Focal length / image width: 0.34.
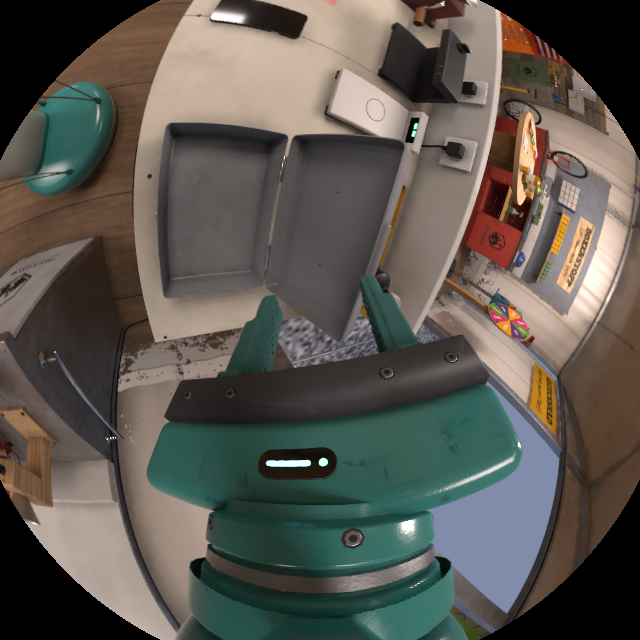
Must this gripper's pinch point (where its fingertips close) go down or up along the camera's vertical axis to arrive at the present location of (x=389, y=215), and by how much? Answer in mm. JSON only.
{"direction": "up", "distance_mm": 90}

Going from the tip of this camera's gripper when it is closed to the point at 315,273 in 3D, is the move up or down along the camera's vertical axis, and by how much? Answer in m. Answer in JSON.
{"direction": "up", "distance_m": 0.051}

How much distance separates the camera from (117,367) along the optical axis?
777 mm

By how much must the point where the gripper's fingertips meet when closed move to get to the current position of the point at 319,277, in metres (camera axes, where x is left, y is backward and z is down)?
(0.000, -0.151, -0.044)

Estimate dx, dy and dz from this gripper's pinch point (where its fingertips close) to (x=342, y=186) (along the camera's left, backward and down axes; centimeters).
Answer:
(-2.8, -7.9, -14.9)

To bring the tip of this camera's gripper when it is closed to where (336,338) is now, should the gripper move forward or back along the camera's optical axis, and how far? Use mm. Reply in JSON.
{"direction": "forward", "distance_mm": 133}

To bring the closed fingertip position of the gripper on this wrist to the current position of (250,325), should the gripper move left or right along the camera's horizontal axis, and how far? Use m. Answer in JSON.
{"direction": "left", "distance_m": 0.040}

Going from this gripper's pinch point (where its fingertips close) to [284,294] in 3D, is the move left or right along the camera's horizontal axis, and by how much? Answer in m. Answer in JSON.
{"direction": "left", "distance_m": 0.058}

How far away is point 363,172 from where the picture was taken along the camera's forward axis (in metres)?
0.207

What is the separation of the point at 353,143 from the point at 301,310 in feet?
0.799

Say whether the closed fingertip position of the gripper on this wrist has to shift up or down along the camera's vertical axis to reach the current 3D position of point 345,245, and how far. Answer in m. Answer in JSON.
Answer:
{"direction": "up", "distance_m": 0.077}

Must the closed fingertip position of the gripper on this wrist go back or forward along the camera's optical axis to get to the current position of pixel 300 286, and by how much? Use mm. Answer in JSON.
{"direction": "forward", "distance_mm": 183}

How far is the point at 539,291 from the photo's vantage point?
6.853 ft

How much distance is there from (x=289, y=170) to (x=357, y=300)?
8.23 inches

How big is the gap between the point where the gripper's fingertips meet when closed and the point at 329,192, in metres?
0.177

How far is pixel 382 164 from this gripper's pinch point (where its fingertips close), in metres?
0.175

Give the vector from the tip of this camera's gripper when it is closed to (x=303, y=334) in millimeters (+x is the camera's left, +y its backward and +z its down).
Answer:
(158, -1914, 156)

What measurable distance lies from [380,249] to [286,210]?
0.560 ft

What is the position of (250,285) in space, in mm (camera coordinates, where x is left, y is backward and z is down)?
(117, -348, -58)

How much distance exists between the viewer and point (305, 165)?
25.4cm
